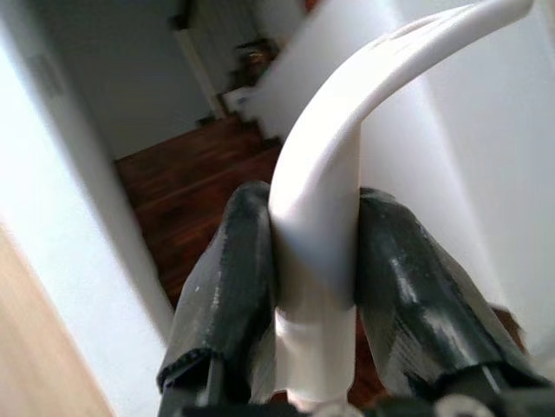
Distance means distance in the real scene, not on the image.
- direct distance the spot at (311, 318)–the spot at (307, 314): 2 mm
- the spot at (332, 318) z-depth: 85 mm
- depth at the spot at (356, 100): 65 mm
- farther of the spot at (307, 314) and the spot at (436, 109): the spot at (436, 109)
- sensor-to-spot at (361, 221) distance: 73 mm
